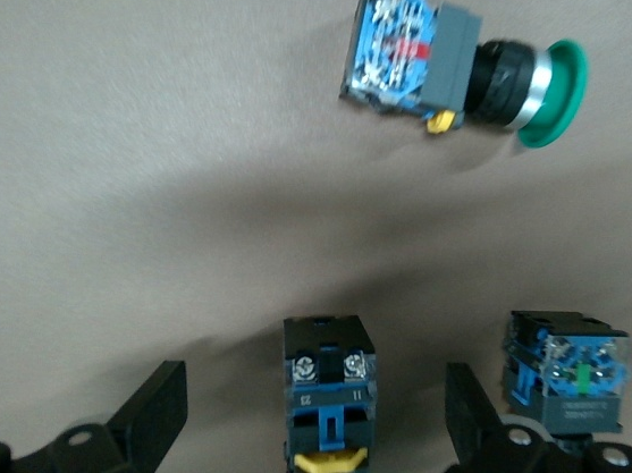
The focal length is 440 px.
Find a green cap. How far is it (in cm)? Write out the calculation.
Location: (570, 69)
Opposite edges: (539, 147), (576, 43)
Span in pixels = √((576 − 539)² + (147 − 43)²) = 110 px
True span ≈ 3.8 cm
Depth = focal length × true span / span in pixels = 440 × 3.8 / 110 = 15.2 cm
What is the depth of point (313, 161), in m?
0.169
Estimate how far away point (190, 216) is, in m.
0.164
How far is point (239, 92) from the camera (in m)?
0.162
